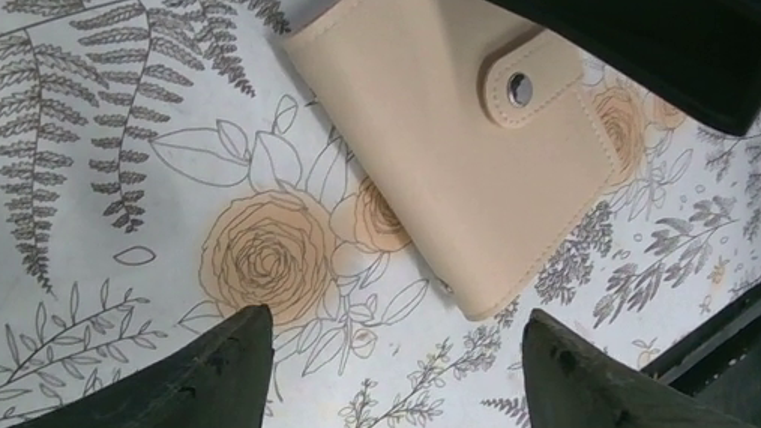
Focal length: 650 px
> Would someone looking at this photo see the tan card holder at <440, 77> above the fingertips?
yes
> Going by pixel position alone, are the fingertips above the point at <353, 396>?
yes
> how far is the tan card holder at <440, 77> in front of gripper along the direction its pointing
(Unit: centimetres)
6.7
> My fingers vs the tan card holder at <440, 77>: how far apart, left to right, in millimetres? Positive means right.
+13
